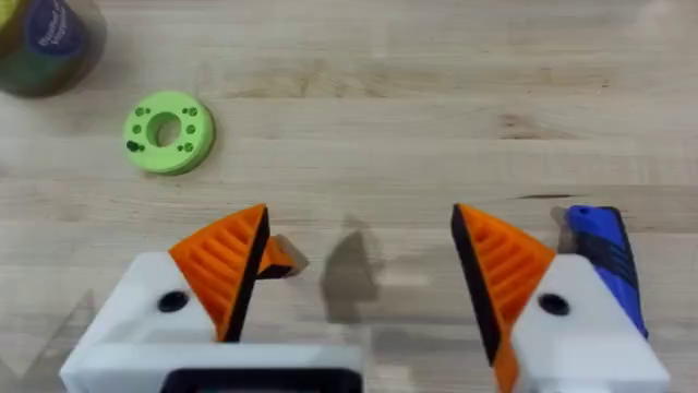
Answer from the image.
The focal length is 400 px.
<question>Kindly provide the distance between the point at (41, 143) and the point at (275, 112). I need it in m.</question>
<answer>0.261 m</answer>
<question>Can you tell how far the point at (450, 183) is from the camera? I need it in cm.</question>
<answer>39.5 cm</answer>
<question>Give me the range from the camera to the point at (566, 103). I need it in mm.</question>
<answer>402 mm</answer>
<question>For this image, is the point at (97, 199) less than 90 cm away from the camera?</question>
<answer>Yes</answer>
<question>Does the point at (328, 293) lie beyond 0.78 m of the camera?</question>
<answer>No</answer>
